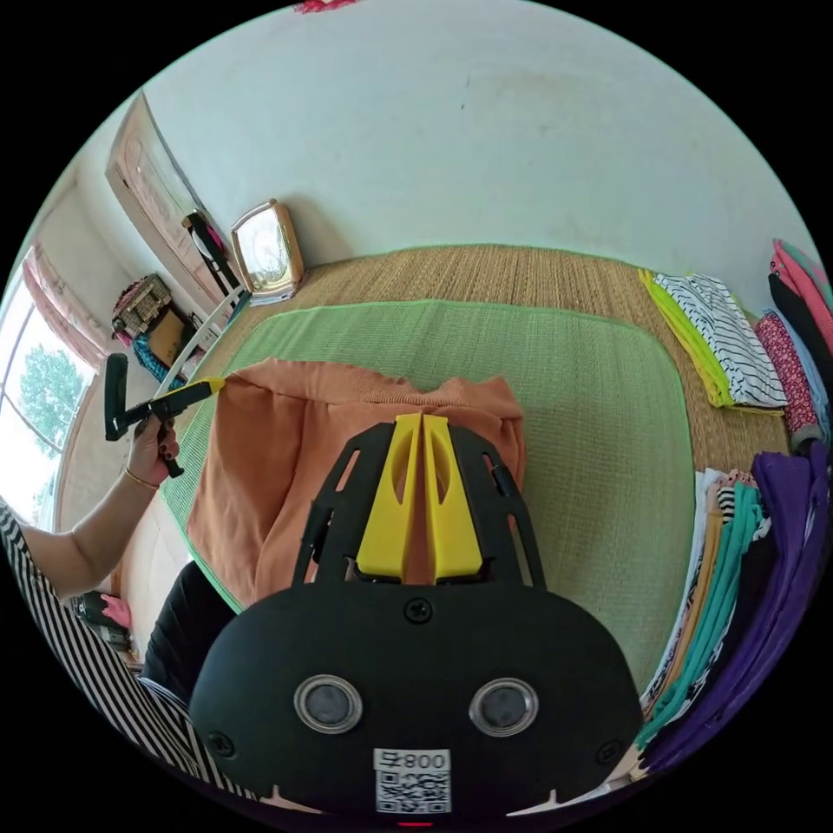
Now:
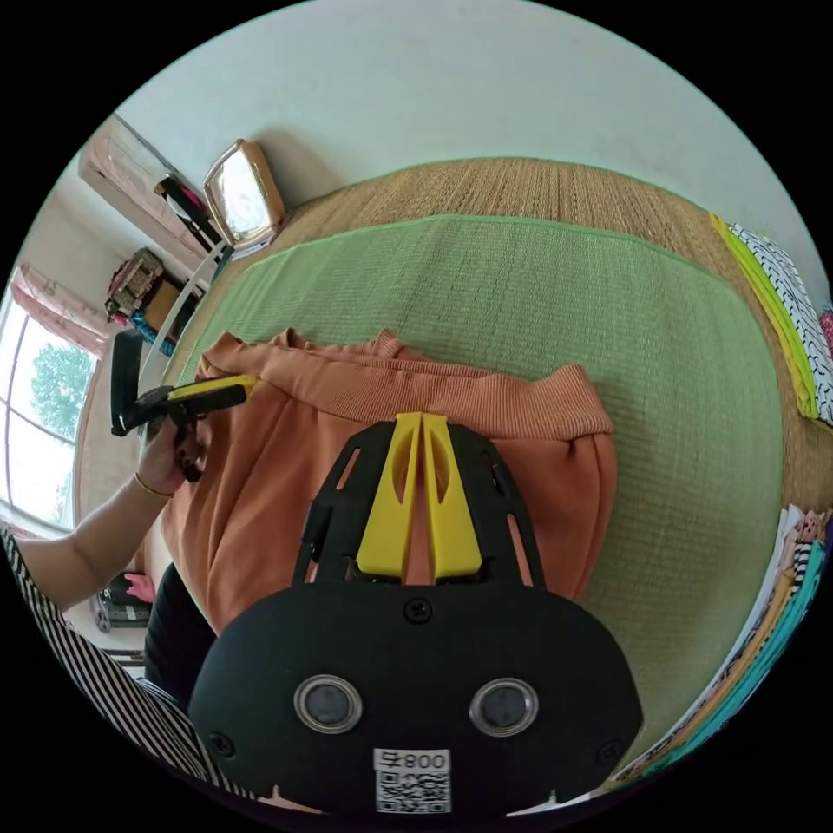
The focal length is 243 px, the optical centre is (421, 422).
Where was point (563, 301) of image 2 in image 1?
[507, 360]
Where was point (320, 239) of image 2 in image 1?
[340, 304]
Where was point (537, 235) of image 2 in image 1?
[495, 316]
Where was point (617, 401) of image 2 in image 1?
[537, 414]
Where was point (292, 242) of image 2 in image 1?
[315, 302]
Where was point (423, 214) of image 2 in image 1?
[421, 296]
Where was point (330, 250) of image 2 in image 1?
[351, 316]
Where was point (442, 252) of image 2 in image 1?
[434, 328]
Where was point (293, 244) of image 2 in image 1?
[316, 304]
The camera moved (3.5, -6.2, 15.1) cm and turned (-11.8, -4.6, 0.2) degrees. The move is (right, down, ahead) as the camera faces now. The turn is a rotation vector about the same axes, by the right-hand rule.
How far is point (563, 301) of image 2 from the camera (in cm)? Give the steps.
In image 1: (507, 360)
Lens distortion: too large to triangulate
Estimated depth ≈ 20.7 cm
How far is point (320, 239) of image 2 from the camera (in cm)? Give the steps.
In image 1: (340, 304)
Lens distortion: too large to triangulate
Estimated depth ≈ 41.5 cm
